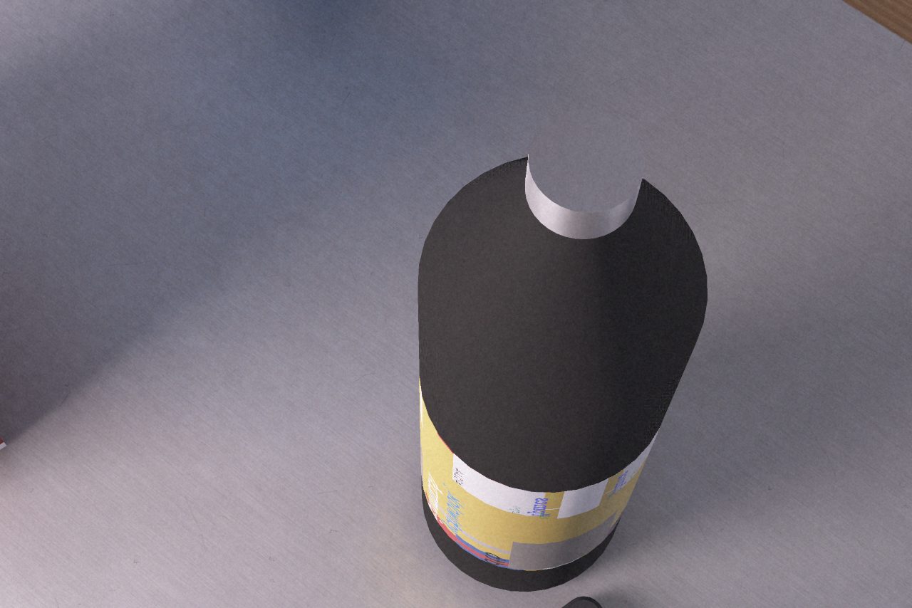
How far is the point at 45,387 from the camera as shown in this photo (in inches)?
27.77

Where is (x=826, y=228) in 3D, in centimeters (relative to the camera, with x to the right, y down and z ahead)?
(17.5, -3.6, 74.2)

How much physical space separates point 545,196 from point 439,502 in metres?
0.241

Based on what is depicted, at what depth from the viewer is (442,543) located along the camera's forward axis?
665 mm

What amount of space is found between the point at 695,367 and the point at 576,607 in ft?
0.417

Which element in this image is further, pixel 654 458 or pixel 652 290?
pixel 654 458

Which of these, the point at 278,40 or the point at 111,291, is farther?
the point at 278,40

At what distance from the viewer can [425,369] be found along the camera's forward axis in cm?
50.5

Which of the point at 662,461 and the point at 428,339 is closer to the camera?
the point at 428,339

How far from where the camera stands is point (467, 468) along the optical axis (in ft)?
1.759

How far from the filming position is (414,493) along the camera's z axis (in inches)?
27.12

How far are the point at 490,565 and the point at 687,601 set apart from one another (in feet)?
0.307

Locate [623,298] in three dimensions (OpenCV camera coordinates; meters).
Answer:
(0.046, -0.001, 0.434)

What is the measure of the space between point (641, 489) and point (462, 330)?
26.0 centimetres

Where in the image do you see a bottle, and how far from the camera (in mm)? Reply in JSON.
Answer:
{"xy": [550, 351], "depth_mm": 442}

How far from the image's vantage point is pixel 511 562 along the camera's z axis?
2.054 feet

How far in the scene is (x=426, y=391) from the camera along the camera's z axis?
20.62 inches

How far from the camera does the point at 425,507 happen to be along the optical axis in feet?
2.200
